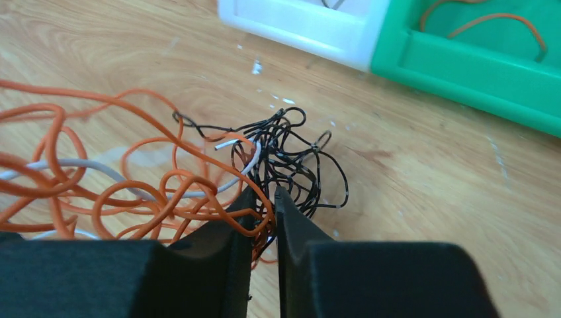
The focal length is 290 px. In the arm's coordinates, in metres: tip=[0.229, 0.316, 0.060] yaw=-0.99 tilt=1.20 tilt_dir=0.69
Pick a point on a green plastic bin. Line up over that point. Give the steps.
Green plastic bin: pixel (477, 69)
Spot straight below the gripper: (287, 207)
Error right in the image ≈ 0.110 m
Error up in the image ≈ 0.060 m
Image right, in the arm's axes = (cos(yaw), sin(yaw)) = (cos(-0.99), sin(-0.99)) = (0.549, -0.836)
Image up, in the arm's axes = (-sin(yaw), cos(yaw)) = (0.836, 0.549)
Move = error right × image right + error up × image up = 0.110 × (0.549, -0.836) + 0.060 × (0.836, 0.549) = (0.111, -0.059) m
Goal = tip + move = (0.229, 0.316) + (0.111, -0.059) = (0.340, 0.257) m
Distance to move = √(0.111² + (-0.059)²) = 0.126 m
Lined up before the move (within 0.02 m)? 0.126 ≥ 0.02, so no
